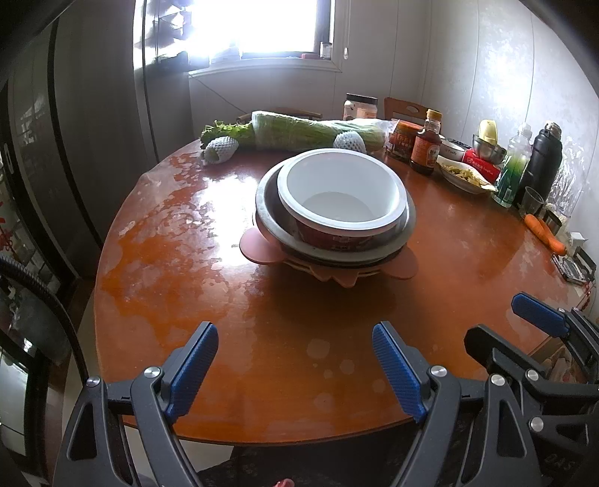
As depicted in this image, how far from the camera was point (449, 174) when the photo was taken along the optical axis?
0.41 meters

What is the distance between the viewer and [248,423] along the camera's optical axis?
0.12m

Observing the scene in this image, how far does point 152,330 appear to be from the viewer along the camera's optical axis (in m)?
0.16

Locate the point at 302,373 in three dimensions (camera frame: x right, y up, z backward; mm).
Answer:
(4, -81, -152)

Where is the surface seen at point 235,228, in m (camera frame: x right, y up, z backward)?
(-0.073, 0.039, -0.263)

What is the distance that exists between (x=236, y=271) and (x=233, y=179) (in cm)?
20.8

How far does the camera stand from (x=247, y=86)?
1.05m

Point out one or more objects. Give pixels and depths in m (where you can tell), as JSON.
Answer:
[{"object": "black flask", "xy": [543, 161]}, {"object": "pink flower-shaped plate", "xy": [258, 247], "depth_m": 0.185}, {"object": "white bowl", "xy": [340, 195], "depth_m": 0.232}, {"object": "round wooden table", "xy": [262, 336], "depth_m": 0.171}, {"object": "steel bowl", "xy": [273, 221], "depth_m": 0.179}]

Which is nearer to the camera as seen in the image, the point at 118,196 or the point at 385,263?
the point at 385,263

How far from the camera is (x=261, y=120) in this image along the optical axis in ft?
1.29

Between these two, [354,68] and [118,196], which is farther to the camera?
[354,68]

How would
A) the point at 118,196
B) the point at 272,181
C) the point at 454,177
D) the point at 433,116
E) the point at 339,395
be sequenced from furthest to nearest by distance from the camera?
the point at 118,196
the point at 454,177
the point at 433,116
the point at 272,181
the point at 339,395

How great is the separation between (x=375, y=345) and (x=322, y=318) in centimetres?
7.6

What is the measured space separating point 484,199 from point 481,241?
8.74 inches

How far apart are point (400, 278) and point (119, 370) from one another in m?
0.25

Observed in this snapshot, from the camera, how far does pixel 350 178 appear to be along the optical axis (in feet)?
0.73

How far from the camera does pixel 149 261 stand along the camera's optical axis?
0.22 metres

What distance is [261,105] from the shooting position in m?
1.15
